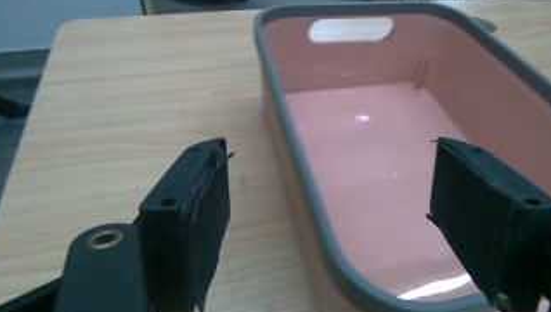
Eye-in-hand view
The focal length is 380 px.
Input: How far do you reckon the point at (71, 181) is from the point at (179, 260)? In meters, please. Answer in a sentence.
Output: The actual distance between the point at (71, 181) and the point at (179, 260) is close to 0.257m.
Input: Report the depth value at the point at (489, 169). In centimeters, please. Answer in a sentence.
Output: The camera is separated from the point at (489, 169) by 8.0cm.
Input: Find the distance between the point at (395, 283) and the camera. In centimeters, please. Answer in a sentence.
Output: Measured from the camera, the point at (395, 283) is 23.8cm away.
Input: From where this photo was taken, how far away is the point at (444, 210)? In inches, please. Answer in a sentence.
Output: The point at (444, 210) sits 3.7in from the camera.
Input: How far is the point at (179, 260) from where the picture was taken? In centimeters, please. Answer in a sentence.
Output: The z-distance from the camera to the point at (179, 260) is 7.2cm.
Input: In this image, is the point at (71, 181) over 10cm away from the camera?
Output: yes
